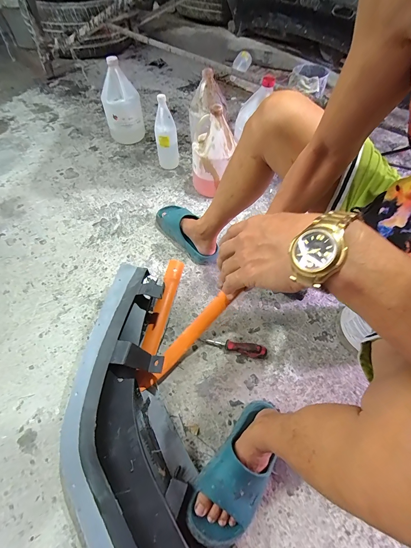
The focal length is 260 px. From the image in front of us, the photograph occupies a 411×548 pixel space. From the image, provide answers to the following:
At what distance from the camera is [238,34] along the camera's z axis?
191.1 centimetres

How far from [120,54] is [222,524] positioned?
232.7cm

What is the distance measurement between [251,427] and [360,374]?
344mm

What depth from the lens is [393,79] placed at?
0.263 m

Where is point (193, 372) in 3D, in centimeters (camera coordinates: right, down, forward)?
(-3.0, 24.9, 65.0)

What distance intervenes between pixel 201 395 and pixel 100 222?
0.664m

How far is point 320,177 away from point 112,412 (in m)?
0.587

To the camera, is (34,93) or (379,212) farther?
(34,93)

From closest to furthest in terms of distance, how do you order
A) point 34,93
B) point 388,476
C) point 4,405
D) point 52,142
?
point 388,476 → point 4,405 → point 52,142 → point 34,93

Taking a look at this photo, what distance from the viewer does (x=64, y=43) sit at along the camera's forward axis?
1.246m

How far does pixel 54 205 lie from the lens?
3.117 feet

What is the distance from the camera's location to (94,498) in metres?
0.447

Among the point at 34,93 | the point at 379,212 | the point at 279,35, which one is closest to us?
the point at 379,212

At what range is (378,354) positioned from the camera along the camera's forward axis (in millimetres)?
342

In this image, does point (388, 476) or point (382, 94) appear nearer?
point (388, 476)

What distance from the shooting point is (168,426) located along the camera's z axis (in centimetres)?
55.7

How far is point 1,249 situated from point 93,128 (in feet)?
2.458

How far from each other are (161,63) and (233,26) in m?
0.803

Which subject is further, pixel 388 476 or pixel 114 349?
pixel 114 349

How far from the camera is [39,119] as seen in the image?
128.3cm

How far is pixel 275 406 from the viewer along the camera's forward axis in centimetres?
61.2

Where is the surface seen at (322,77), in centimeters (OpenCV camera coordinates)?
(48.7, -81.5, 107.1)

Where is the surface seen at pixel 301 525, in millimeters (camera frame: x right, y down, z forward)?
(187, 489, 503)
